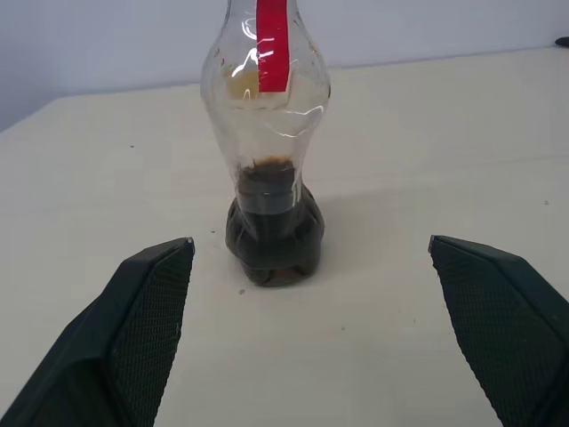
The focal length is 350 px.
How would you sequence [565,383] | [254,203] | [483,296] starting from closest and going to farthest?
[565,383] → [483,296] → [254,203]

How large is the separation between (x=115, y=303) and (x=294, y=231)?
13.8cm

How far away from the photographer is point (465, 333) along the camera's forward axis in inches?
3.31

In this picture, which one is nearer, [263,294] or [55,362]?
[55,362]

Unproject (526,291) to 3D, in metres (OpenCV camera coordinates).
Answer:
(0.047, 0.014, 0.067)

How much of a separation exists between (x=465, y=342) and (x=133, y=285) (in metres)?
0.08

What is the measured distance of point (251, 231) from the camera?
19.5cm

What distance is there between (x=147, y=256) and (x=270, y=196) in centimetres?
10.3

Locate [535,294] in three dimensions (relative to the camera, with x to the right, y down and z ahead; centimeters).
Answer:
(4.8, 1.5, 6.5)

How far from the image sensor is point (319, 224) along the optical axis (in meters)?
0.21

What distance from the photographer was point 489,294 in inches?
2.94

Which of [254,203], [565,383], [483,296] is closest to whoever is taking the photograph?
[565,383]

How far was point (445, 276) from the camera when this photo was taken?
0.309 ft

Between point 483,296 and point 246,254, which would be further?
point 246,254

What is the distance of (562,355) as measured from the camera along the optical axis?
5.8 cm

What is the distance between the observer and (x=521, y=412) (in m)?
0.07

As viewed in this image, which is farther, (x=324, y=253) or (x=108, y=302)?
(x=324, y=253)

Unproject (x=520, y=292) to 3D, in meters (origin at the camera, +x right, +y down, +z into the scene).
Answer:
(0.046, 0.014, 0.067)

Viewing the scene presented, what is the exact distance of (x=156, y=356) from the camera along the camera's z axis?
0.07m

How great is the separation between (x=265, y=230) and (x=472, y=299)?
0.12 m

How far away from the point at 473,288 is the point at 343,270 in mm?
128

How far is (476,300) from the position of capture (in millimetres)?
80

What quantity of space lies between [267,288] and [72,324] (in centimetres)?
14.4
